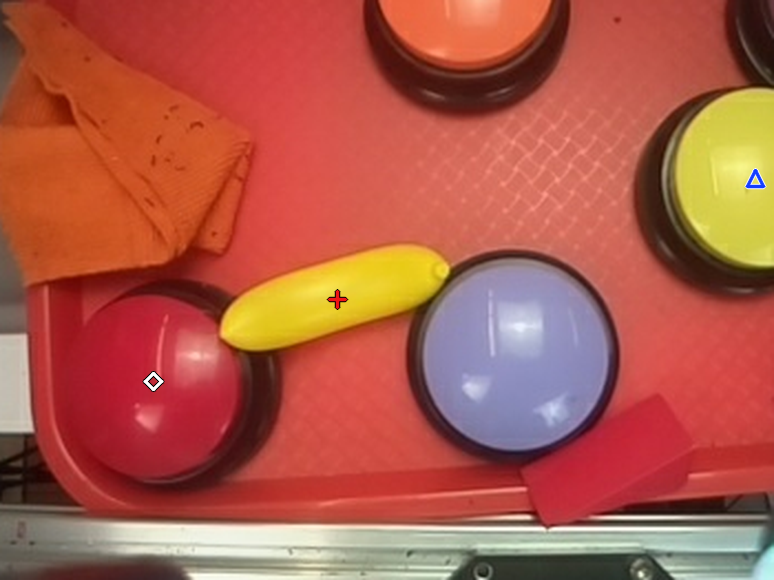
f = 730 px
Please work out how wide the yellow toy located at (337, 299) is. Approximately 2.9 cm.
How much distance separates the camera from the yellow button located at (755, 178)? The yellow button located at (755, 178) sits about 28.3 cm away.
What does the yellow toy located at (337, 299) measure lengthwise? around 9.0 cm
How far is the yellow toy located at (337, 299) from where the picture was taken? Estimated at 28.6 cm.
